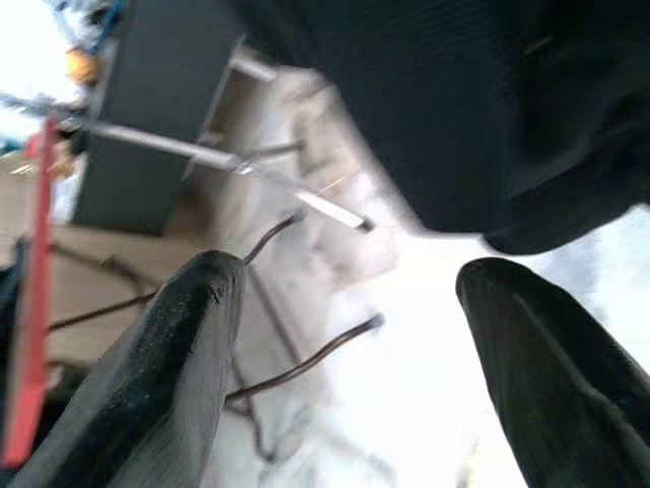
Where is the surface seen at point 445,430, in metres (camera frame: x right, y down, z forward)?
(0.233, 0.369, 0.811)

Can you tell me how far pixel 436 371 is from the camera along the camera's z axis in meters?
0.83

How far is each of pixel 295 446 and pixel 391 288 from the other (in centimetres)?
54.6

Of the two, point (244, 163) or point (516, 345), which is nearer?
point (516, 345)

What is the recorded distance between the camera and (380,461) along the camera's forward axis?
91.0 centimetres

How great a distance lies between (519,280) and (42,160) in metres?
0.90

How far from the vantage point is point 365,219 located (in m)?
1.02

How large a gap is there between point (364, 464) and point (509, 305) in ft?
3.26

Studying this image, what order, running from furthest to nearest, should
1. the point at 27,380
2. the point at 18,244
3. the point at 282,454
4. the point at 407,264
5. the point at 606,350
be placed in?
1. the point at 282,454
2. the point at 407,264
3. the point at 18,244
4. the point at 27,380
5. the point at 606,350

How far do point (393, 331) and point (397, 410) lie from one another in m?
0.17

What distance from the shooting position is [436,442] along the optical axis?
82.2 cm

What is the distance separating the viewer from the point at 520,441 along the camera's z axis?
0.255 ft

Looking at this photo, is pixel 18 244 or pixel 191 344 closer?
pixel 191 344

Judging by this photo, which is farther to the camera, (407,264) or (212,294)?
(407,264)

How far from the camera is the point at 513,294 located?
0.08m

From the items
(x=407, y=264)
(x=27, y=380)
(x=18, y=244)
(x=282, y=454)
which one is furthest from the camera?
(x=282, y=454)

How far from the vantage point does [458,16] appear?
66 millimetres

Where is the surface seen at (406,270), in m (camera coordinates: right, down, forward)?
(0.174, 0.059, 0.909)

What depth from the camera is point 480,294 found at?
3.60 inches

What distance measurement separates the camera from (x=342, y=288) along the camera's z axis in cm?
104.5

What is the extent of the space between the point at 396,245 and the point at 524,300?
871mm

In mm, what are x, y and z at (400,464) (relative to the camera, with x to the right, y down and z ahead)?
(155, 469, 873)

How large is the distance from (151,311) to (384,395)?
0.92 metres
